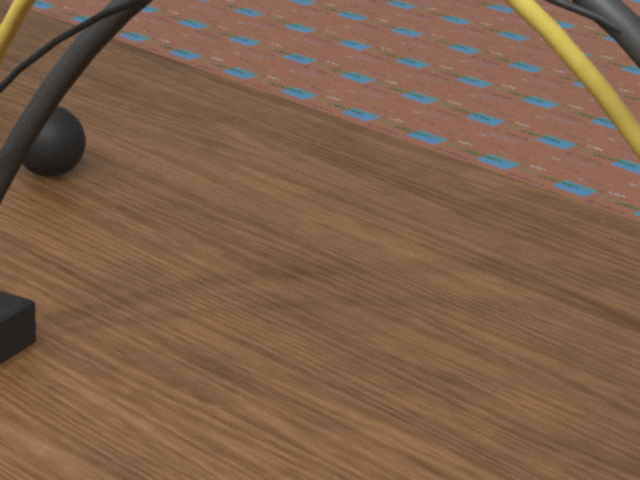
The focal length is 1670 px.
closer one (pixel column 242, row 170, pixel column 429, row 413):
pixel column 429, row 413
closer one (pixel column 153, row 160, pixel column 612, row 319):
pixel column 612, row 319
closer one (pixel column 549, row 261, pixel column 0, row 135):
pixel column 549, row 261
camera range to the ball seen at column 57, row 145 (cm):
116.0
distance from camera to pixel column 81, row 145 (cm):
117.5
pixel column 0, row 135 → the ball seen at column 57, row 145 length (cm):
12.3
